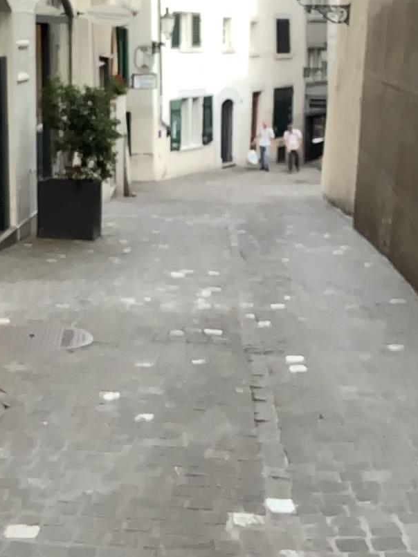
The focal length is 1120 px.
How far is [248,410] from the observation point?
4943 mm

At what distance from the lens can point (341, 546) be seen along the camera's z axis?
142 inches

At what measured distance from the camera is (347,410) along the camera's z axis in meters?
4.99

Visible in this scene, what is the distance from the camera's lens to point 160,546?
3.55 m

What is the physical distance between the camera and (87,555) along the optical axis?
3443mm
